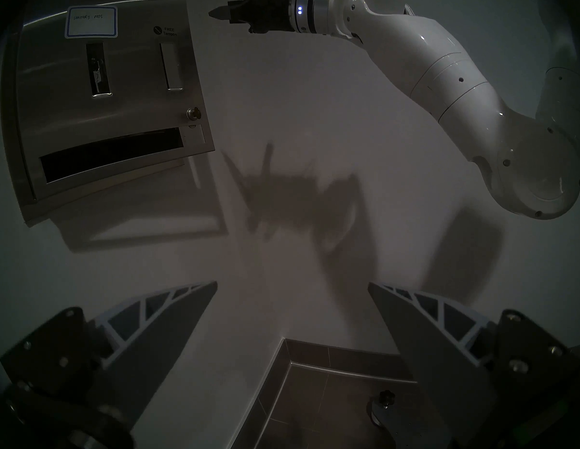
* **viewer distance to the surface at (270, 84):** 63.5 cm
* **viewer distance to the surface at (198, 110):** 50.6 cm
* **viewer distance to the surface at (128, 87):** 35.5 cm
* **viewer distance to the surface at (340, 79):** 56.8 cm
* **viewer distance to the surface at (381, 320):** 82.5 cm
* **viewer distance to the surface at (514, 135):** 20.4 cm
